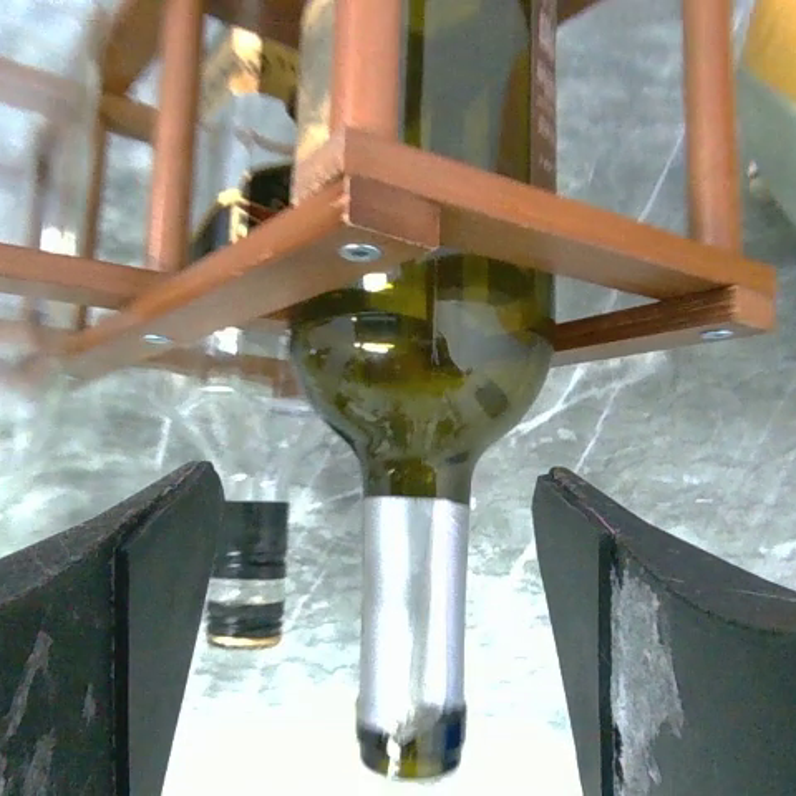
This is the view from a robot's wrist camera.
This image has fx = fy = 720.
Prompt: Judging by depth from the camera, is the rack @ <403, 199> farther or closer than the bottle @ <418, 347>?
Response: Closer.

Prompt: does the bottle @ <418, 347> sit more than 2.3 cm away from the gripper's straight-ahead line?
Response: No.

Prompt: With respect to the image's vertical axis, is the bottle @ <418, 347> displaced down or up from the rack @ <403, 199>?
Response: Down.

